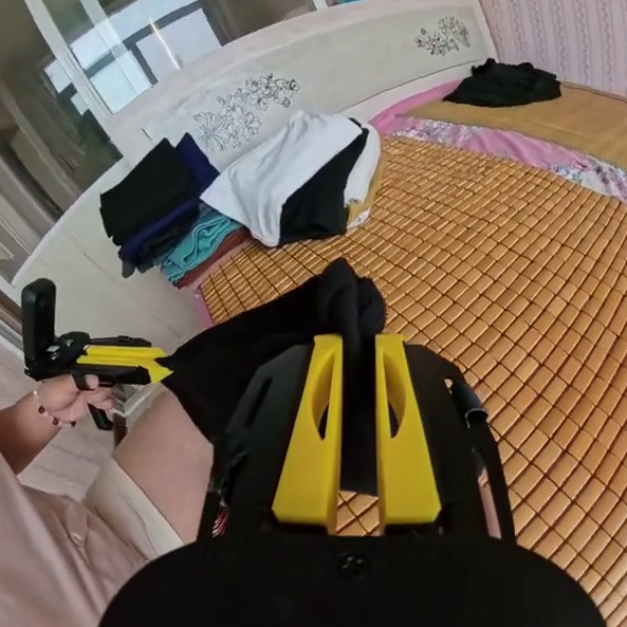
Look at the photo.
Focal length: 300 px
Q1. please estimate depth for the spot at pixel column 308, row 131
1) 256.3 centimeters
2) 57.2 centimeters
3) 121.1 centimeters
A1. 2)

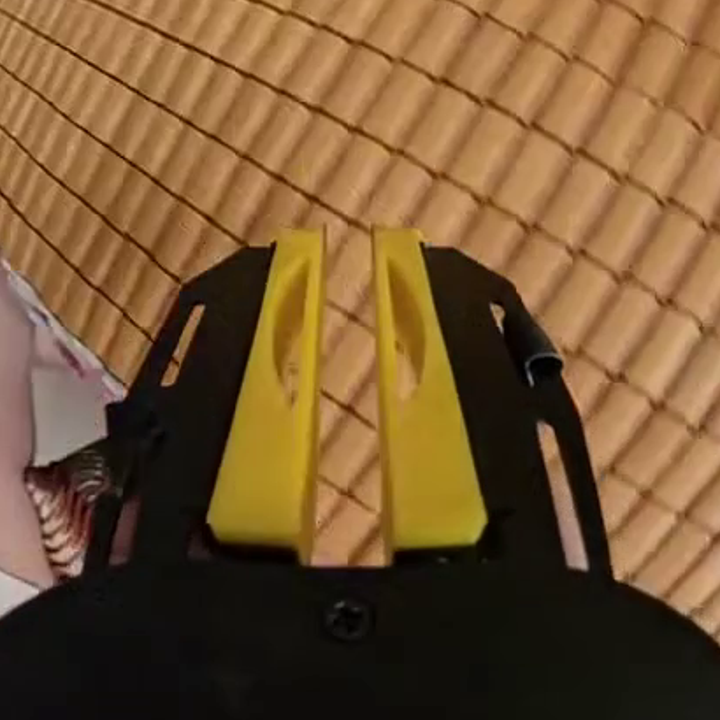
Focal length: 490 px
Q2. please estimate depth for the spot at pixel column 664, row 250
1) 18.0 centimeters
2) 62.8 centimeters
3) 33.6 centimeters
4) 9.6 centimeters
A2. 1)

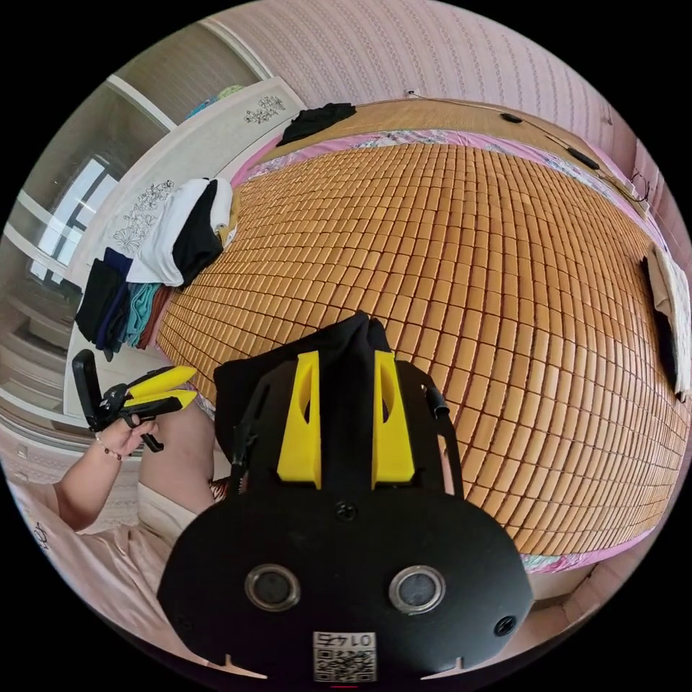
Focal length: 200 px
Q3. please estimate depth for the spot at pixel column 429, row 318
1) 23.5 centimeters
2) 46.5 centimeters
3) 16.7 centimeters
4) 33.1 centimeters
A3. 1)

